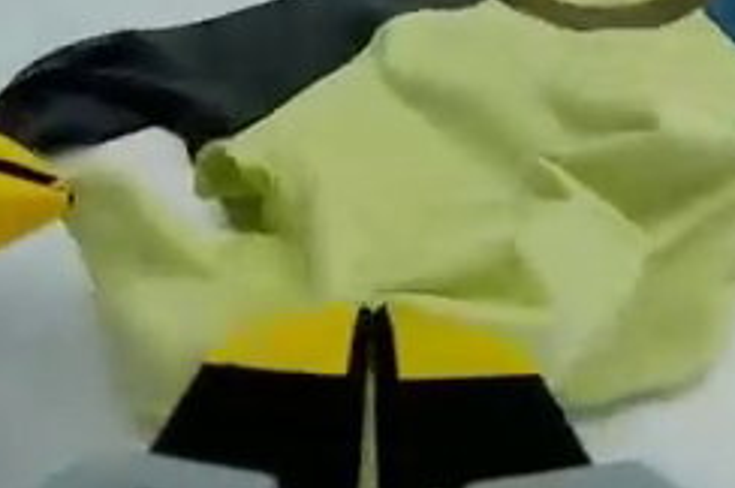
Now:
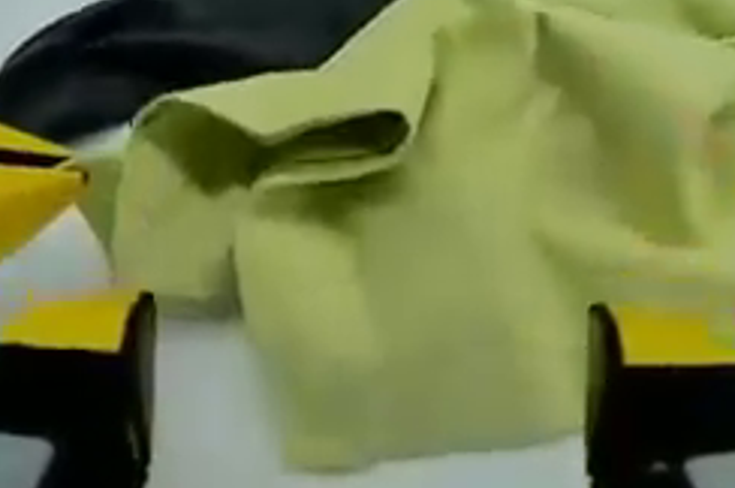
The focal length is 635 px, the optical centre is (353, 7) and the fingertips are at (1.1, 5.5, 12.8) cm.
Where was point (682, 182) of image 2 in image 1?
[528, 267]
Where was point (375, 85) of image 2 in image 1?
[291, 148]
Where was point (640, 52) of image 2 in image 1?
[520, 145]
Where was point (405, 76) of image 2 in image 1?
[318, 143]
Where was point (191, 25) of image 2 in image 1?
[165, 70]
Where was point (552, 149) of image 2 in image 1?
[424, 225]
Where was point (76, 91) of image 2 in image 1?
[65, 113]
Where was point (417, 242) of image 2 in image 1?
[295, 284]
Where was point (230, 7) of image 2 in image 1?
[202, 60]
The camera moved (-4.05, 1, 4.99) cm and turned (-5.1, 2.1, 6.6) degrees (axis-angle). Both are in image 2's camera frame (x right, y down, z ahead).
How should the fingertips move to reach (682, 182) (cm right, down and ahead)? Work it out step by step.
In image 1: (528, 267)
Lens distortion: too large to triangulate
Estimated depth ≈ 15.4 cm
Right of the camera ≈ 9.1 cm
Down from the camera ≈ 4.8 cm
From the fingertips = (right, down, depth) − fingertips = (9.1, 4.8, 15.4) − (1.1, 5.5, 12.8) = (8.0, -0.7, 2.6) cm
Between the fingers? no
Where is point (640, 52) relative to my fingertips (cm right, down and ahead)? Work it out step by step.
In image 1: (520, 145)
Lens distortion: too large to triangulate
Estimated depth ≈ 16.3 cm
Right of the camera ≈ 7.9 cm
Down from the camera ≈ 1.3 cm
From the fingertips = (right, down, depth) − fingertips = (7.9, 1.3, 16.3) − (1.1, 5.5, 12.8) = (6.8, -4.2, 3.5) cm
Between the fingers? no
